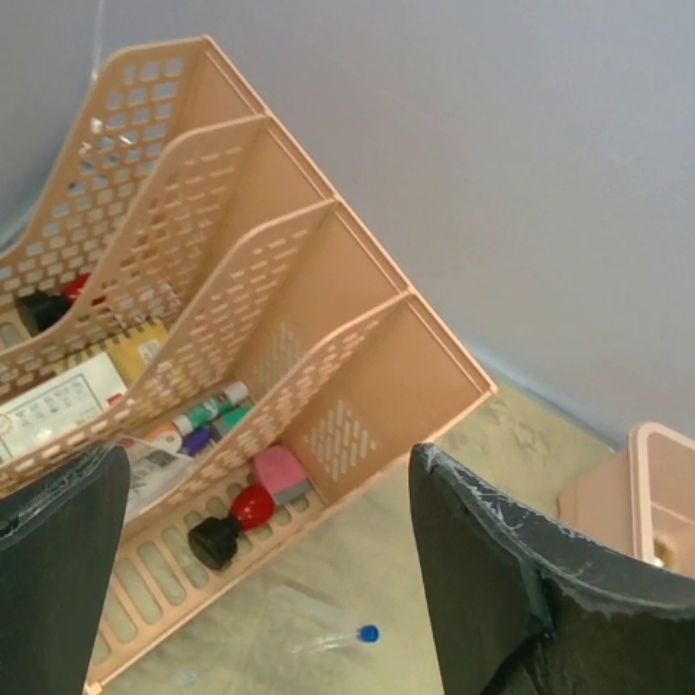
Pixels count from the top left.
Q1. How far does the hand need to go straight ahead to be even with the organiser at (368, 355)? A rough figure will do. Tell me briefly.
A1. 22 cm.

Q2. Estimate the left/right move needed to align the gripper with the organiser at (368, 355). A rough figure will do. Tell me briefly.
A2. Close to 6 cm to the right.

